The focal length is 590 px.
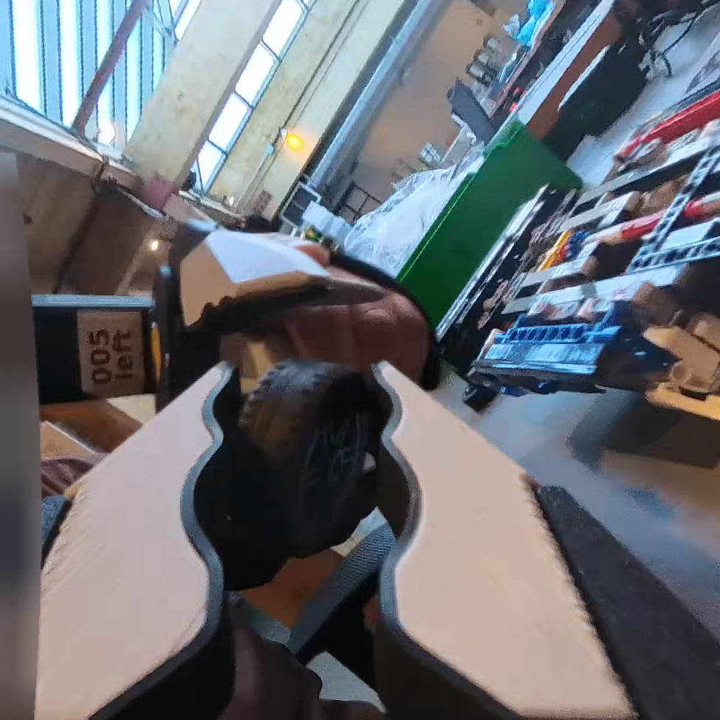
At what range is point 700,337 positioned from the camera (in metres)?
0.204

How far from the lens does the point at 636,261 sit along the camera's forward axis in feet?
0.746

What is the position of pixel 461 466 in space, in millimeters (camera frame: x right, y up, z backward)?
(17, -19, -101)

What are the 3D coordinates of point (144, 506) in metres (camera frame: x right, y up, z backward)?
(-0.033, -0.023, -0.087)

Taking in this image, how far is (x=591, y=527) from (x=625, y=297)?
137 mm

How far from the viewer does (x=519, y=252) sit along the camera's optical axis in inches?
13.93

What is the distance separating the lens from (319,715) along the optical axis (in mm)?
344

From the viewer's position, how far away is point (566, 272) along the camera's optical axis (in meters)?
0.276

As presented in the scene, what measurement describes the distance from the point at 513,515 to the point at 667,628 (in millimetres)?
24

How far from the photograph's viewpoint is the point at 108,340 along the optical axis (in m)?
0.253

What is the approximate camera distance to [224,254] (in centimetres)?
16.7

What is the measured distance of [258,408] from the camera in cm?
11.6

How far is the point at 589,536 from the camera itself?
8.8cm

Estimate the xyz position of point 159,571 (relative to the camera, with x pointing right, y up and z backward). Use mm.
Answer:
(-27, -29, -75)
